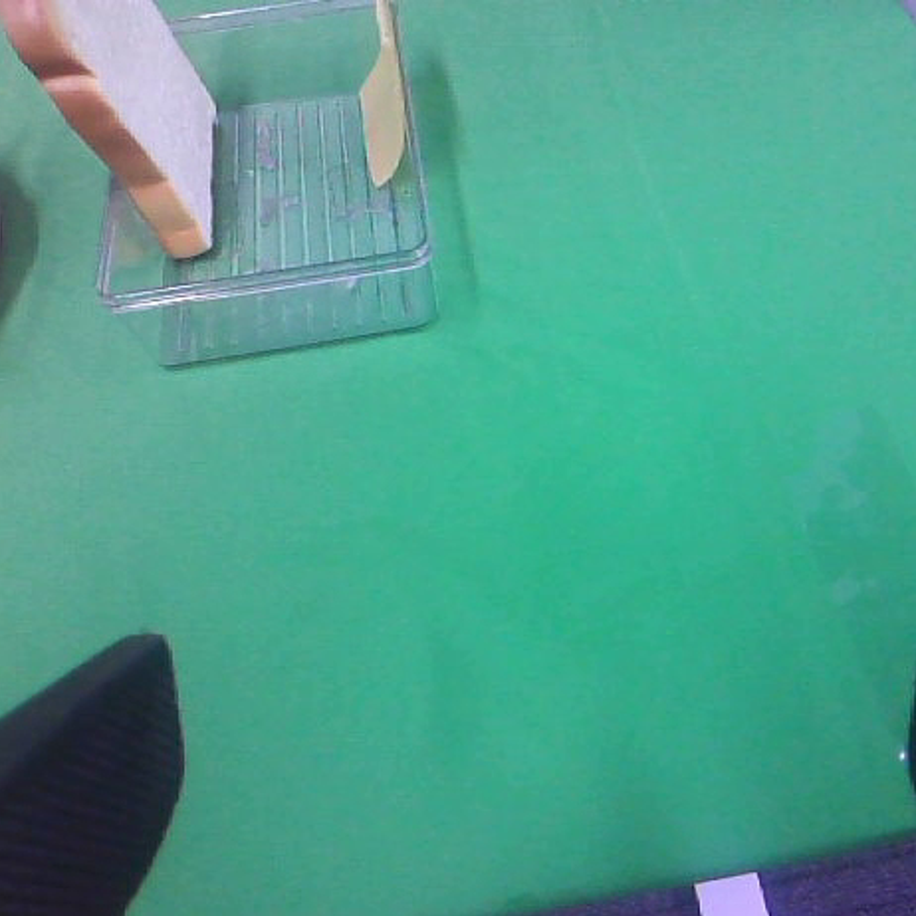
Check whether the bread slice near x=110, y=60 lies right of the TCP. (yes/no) no
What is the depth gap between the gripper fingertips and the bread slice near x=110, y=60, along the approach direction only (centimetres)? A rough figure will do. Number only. 32
